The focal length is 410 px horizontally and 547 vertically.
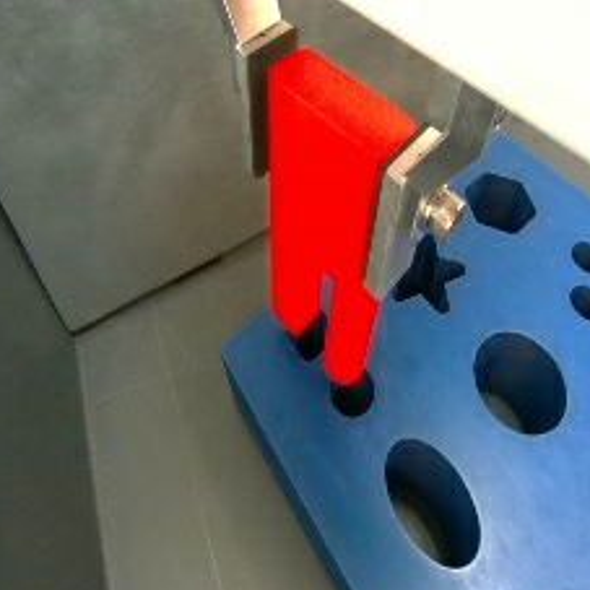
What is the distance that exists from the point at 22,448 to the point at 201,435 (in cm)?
9.2

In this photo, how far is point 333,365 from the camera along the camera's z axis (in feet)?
0.60

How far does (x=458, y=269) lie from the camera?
0.24m

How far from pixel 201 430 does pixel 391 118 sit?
18.6 centimetres

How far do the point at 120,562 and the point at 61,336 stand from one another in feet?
0.40

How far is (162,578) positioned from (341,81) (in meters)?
0.20

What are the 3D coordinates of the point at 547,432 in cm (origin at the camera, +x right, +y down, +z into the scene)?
(12.8, 5.3, 20.5)

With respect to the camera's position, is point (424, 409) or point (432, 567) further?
point (424, 409)

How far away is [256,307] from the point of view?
0.957 feet

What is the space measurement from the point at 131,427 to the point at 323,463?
0.442 feet

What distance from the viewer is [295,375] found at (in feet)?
0.68

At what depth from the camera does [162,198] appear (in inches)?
11.55

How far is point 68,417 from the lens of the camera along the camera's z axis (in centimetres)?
24.6

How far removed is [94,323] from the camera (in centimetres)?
29.4

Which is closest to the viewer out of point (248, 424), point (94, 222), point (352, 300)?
point (352, 300)

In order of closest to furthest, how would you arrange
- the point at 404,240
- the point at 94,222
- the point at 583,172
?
the point at 404,240, the point at 94,222, the point at 583,172

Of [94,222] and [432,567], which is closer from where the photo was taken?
[432,567]

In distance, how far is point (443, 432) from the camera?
18.9 cm

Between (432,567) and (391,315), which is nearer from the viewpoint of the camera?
(432,567)

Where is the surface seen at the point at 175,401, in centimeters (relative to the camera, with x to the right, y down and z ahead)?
(-7.7, 5.1, 26.1)

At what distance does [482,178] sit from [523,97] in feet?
0.73

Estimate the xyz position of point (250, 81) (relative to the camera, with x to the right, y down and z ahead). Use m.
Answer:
(-0.014, -0.053, 0.133)

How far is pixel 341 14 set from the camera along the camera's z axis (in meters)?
0.32
